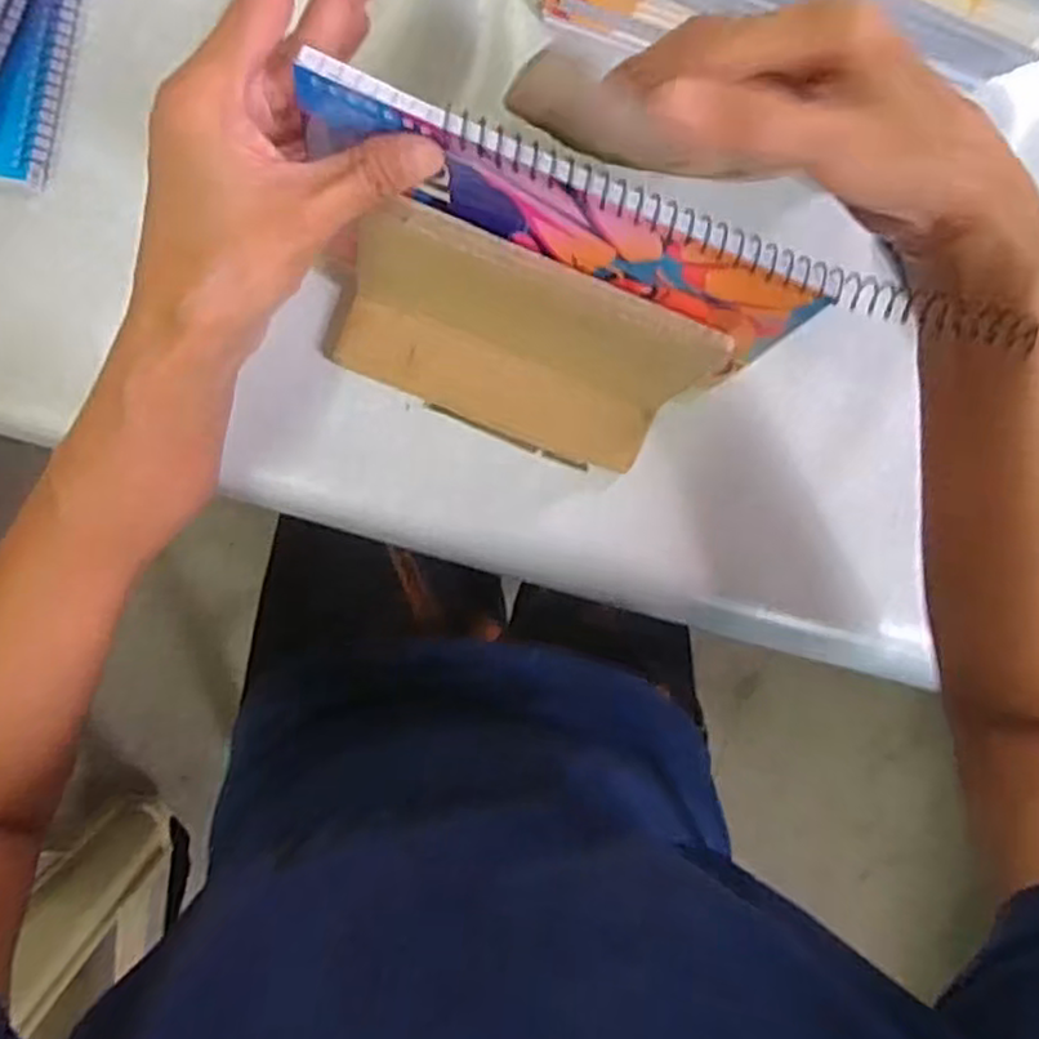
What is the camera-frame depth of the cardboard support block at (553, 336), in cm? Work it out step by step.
Edges: (357, 229), (711, 382)
Real size across the view ≈ 17.2 cm
Size in pixels = √((711 − 357)² + (382 − 229)²) = 386 px
Focal length ≈ 850 px
Distance = focal length × real size ÷ size in pixels = 850 × 17.2 ÷ 386 = 37.9 cm
